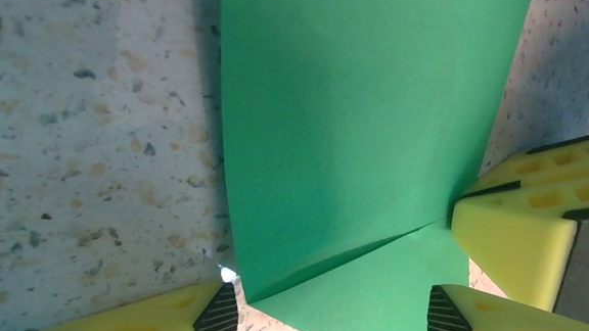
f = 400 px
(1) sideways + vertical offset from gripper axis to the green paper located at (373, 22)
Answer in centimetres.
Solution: 0.9 centimetres right, 5.8 centimetres up
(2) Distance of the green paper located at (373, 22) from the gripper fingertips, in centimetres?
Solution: 6.8 centimetres
